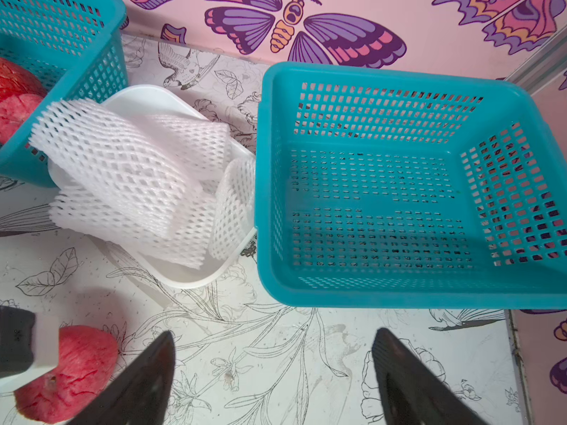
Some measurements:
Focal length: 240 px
- depth from camera for the empty teal basket at pixel [418, 294]
A rough figure will do. Say it as you would aloud.
- eight inches
- Looking at this photo, what's the depth of the white tub at pixel [160, 95]? A rough figure will do. Say it as you would aloud.
- twelve inches
- From where the camera sits, does the point at [113, 16] lie nearer than the point at [157, 171]?
- no
- the depth at the point at [122, 123]? A rough figure will do. Say it as you would aloud.
- eight inches
- Is the point at [198, 359] less than 21 inches out from the lens?
- yes
- What is the distance between the camera and the point at [553, 244]? A rough figure will do. Say it as you would aloud.
- eleven inches
